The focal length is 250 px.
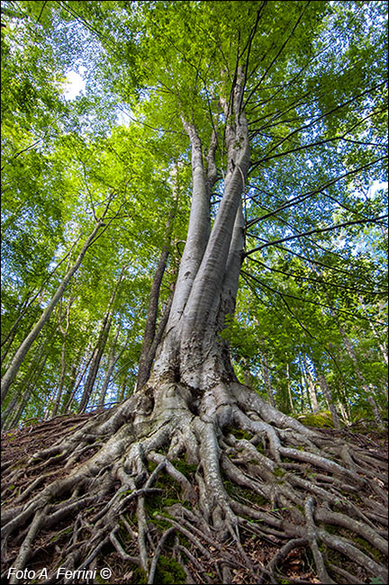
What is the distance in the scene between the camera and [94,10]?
141 inches

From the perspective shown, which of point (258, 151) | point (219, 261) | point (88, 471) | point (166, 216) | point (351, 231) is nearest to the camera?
point (88, 471)

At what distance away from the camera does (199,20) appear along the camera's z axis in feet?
13.6

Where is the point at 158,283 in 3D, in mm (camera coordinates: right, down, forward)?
(-1101, -285, 7414)

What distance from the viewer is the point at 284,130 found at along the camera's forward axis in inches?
318

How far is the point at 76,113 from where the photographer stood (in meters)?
6.64

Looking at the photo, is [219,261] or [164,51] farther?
[164,51]

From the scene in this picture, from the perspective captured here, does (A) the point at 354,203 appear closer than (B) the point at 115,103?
Yes

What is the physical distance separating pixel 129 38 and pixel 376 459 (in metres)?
7.19

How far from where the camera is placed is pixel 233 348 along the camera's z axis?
12.0 feet

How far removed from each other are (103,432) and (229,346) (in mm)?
1976

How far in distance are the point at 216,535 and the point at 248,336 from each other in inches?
76.0

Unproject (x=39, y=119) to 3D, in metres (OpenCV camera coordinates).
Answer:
(-3.90, -4.35, 6.16)

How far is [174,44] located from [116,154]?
3.73m

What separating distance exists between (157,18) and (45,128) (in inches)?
163

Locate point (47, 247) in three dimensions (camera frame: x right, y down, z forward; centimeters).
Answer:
(-440, -136, 733)

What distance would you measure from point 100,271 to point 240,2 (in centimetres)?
967

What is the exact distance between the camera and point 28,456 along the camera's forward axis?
2.67 m

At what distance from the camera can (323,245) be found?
38.8 feet

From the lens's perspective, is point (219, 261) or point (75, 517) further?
point (219, 261)

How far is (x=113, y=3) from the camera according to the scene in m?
3.67

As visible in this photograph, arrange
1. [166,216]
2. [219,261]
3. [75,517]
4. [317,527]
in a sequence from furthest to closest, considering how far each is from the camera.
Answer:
1. [166,216]
2. [219,261]
3. [75,517]
4. [317,527]

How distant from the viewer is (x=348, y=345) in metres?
9.98
